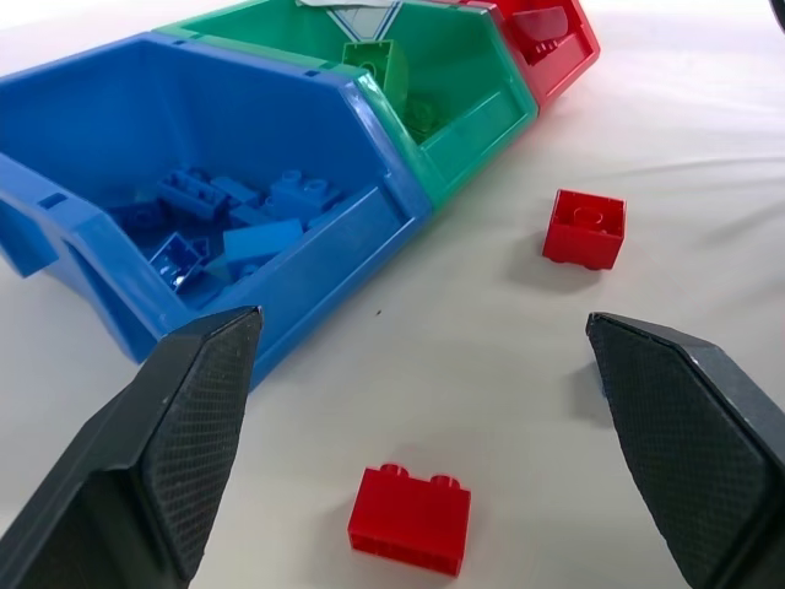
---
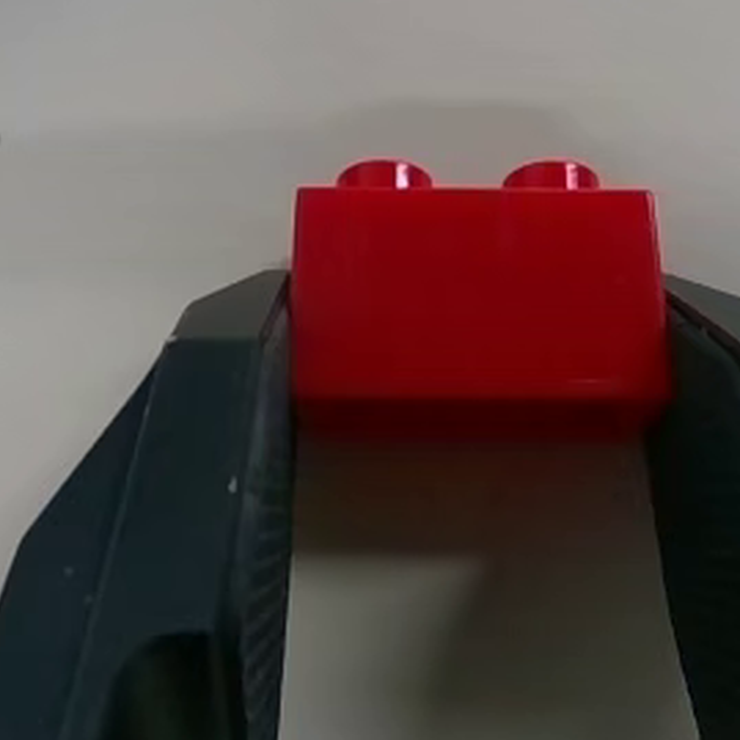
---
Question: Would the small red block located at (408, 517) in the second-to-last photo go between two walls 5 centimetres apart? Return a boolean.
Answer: true

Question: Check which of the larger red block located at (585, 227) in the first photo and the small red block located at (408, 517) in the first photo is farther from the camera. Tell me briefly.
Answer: The larger red block is the farther one.

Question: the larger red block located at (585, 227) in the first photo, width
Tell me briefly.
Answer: Best guess: 3.3 centimetres.

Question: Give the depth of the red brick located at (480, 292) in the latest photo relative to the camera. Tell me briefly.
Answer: Depth: 9.3 centimetres.

